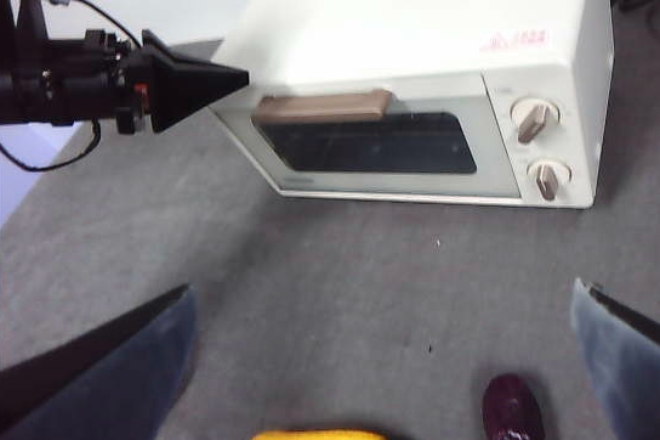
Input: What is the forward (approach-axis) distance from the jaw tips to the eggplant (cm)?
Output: 19.2 cm
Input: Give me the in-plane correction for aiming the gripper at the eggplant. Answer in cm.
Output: 9.0 cm right / 23.4 cm down
